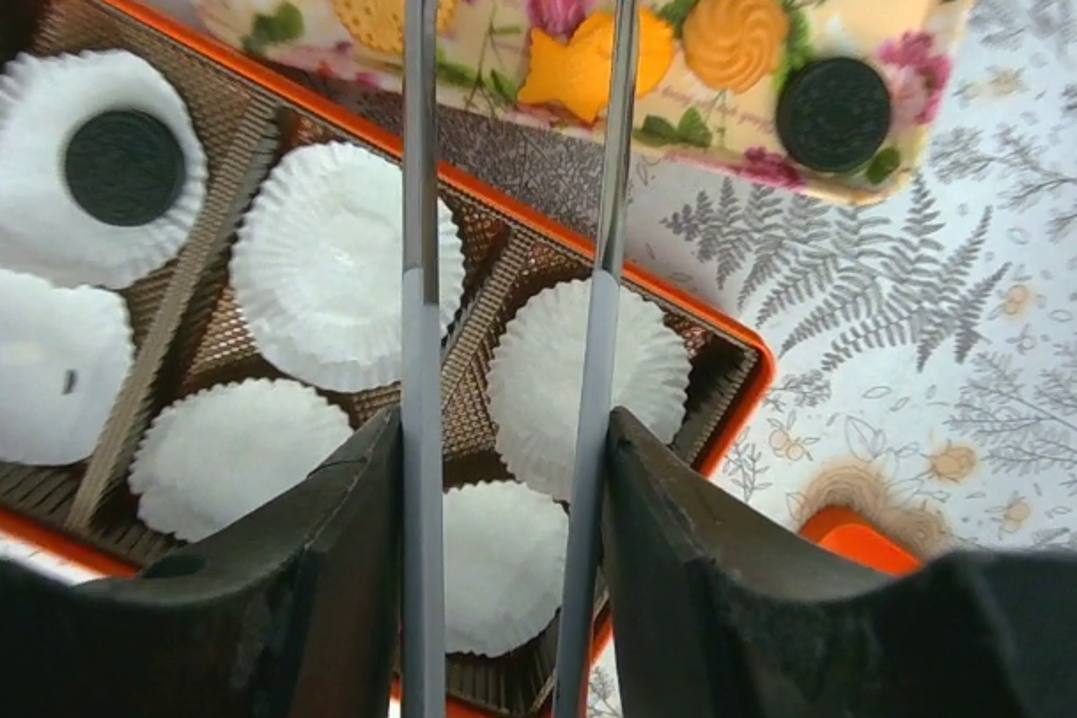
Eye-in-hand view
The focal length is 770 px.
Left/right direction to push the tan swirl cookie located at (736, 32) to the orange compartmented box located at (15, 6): left.
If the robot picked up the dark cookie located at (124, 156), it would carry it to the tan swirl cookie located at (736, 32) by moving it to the right in the frame.
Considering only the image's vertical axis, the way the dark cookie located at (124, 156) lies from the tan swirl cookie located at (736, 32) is down.
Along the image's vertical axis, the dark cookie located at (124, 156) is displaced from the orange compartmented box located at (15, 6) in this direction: down.
